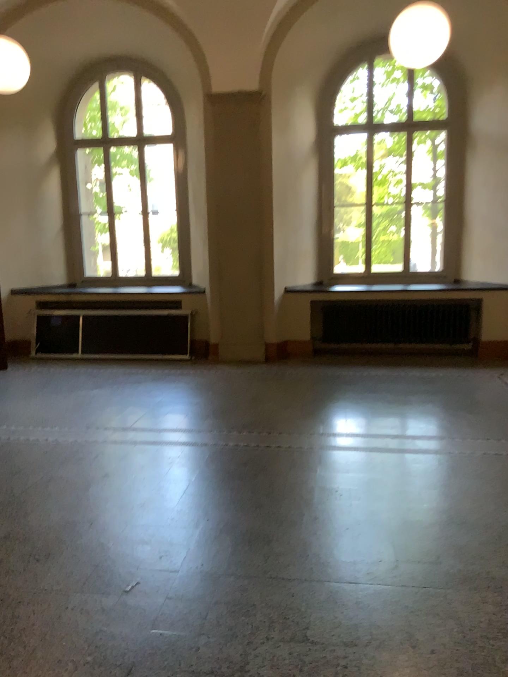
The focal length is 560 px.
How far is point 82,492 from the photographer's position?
134 inches

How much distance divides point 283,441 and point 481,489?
1.45 meters

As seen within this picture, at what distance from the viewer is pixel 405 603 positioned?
2.30 meters

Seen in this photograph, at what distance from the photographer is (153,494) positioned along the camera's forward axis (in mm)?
3355

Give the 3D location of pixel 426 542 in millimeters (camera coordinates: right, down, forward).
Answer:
(848, 1035, 2758)

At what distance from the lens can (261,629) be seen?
2.18 m

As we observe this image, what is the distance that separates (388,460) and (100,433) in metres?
2.22

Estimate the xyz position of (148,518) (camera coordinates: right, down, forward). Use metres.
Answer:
(-0.57, 1.02, 3.06)

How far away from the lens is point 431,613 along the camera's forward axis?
224cm

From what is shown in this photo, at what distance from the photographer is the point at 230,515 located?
3.08 m

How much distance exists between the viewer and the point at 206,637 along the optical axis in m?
2.14

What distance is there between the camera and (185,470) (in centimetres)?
371

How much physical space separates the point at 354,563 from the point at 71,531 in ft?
4.77

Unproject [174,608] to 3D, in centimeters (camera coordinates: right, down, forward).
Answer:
(-32, 114, 231)

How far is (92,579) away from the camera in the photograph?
2.51 meters
